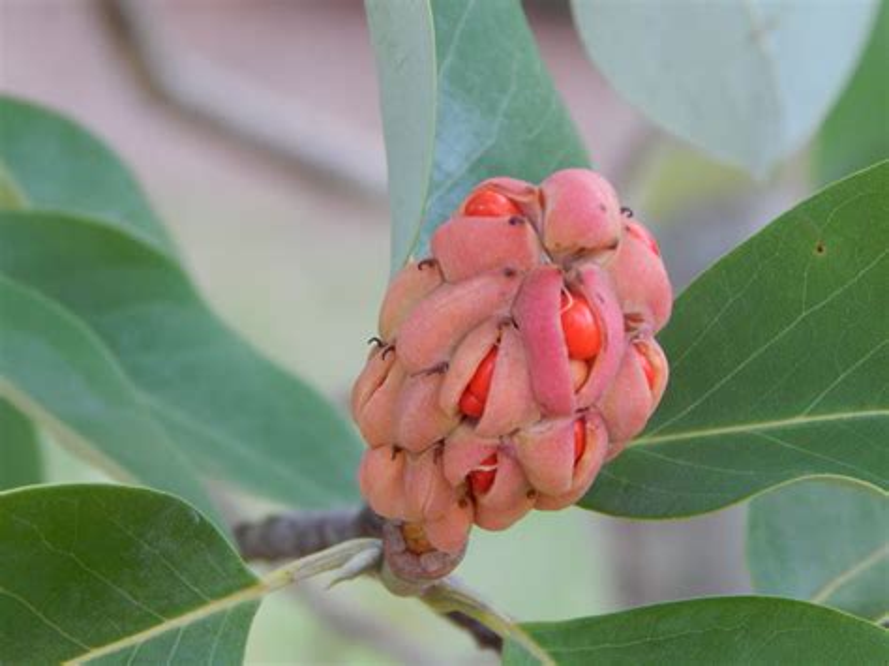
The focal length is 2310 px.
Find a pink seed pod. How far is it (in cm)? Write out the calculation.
Location: (512, 361)
Edge pixels: (407, 548), (610, 188)
Span in pixels = √((610 − 407)² + (548 − 188)²) = 413 px
Actual span ≈ 4.9 cm
Depth = focal length × actual span / span in pixels = 2310 × 4.9 / 413 = 27.4 cm
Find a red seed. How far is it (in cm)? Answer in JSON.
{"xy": [580, 327], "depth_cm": 26.8}
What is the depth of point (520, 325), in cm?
26.8
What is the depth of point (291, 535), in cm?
38.7
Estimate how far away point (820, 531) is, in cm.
36.0
